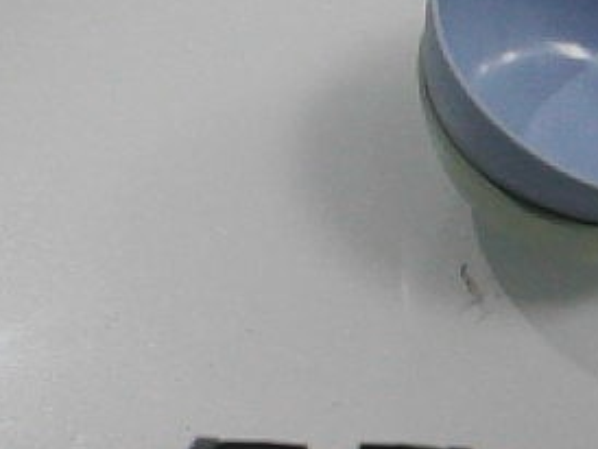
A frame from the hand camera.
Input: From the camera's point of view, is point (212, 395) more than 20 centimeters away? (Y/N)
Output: Y
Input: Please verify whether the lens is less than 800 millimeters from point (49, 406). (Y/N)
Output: Y
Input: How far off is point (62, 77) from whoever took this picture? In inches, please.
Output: 17.7 inches
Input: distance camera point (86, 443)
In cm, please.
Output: 36.3 centimeters
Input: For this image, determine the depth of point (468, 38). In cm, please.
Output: 39.0 centimeters
